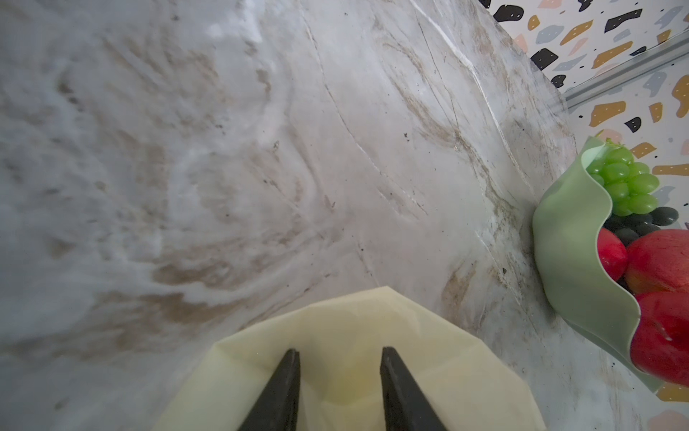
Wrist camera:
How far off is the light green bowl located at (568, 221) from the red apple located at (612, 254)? 43 mm
